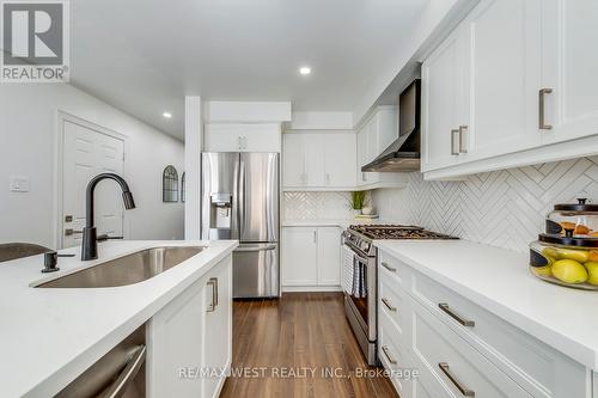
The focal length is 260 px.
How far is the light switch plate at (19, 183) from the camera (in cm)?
235.4
